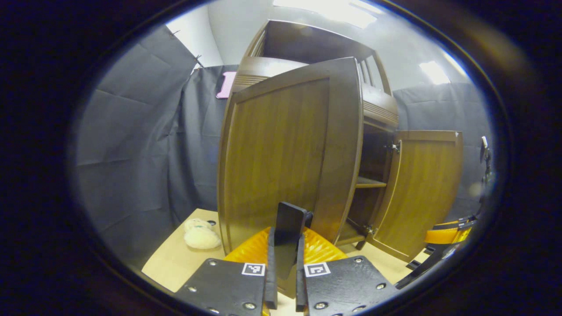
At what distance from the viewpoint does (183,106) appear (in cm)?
80.8

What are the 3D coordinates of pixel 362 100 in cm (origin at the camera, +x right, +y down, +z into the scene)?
(6.9, -5.8, 9.4)

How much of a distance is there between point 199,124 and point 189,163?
1.078ft

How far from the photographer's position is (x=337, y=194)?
0.11 m

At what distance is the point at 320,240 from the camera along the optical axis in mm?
98

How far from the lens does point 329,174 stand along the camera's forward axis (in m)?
0.12

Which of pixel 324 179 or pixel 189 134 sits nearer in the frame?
pixel 324 179

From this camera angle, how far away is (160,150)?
72.9 cm

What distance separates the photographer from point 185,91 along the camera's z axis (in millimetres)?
799

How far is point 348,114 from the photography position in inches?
4.02

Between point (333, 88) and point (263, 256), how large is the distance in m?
0.17

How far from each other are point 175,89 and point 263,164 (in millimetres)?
1245

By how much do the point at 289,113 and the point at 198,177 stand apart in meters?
0.99

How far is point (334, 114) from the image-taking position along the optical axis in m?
0.11

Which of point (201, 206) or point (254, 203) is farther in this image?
point (201, 206)

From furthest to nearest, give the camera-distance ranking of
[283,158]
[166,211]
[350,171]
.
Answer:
[166,211] > [283,158] > [350,171]

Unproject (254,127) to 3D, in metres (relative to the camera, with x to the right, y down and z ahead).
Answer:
(-0.033, -0.047, 0.169)

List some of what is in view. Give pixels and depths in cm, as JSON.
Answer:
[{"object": "slim dark handle", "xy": [290, 224], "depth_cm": 11.1}]
